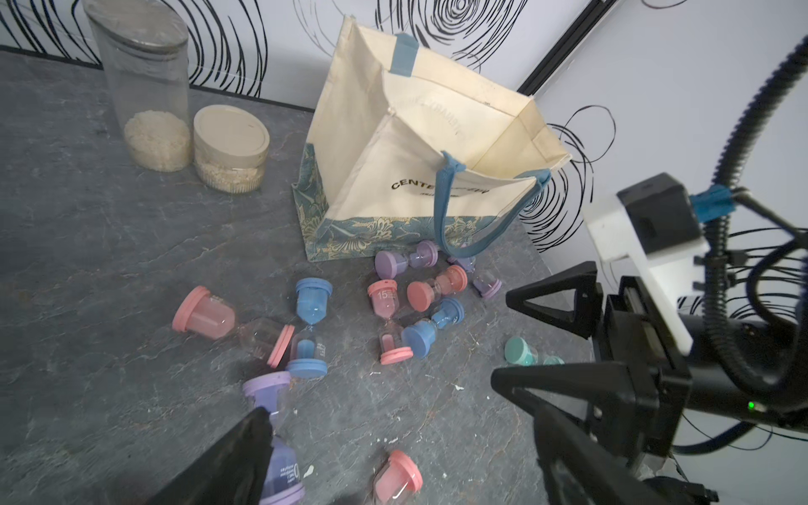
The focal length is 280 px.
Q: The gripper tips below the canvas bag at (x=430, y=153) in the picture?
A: yes
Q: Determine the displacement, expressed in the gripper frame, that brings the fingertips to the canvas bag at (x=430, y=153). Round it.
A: 3 centimetres right, 5 centimetres up, 21 centimetres forward
